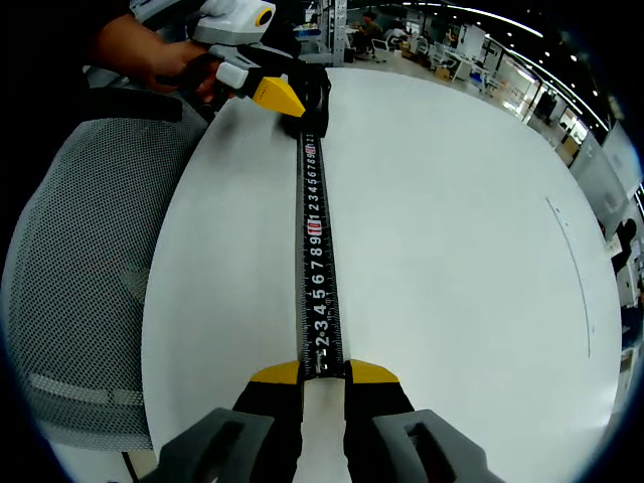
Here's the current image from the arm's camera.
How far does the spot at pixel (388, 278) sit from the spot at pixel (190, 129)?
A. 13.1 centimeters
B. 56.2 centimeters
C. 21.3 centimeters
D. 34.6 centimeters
D.

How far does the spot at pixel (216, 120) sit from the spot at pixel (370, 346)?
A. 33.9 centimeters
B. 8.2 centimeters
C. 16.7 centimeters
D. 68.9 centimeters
A.

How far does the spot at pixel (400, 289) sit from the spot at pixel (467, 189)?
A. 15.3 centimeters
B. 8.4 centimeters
A.

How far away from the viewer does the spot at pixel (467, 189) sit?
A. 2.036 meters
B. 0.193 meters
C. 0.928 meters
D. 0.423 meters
B.

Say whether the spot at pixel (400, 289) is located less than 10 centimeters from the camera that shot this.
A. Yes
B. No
B.

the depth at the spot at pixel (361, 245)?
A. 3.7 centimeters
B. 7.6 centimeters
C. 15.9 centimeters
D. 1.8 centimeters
C.

